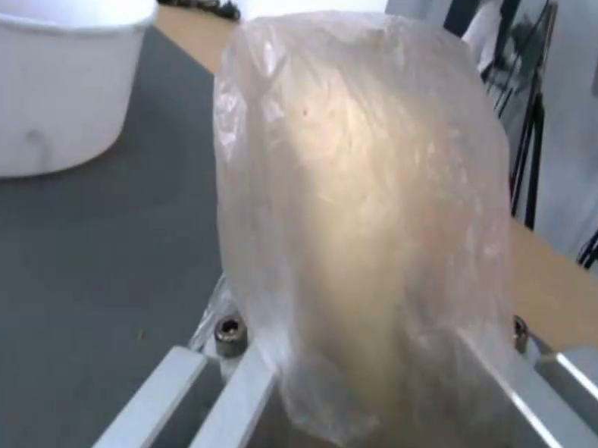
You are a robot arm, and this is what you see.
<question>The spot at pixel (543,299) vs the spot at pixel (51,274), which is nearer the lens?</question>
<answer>the spot at pixel (51,274)</answer>
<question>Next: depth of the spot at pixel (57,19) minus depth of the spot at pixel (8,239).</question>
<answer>14.6 cm</answer>
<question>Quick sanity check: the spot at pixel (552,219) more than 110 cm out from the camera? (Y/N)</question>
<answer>Y</answer>
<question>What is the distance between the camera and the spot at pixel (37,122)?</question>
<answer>25.6 cm</answer>
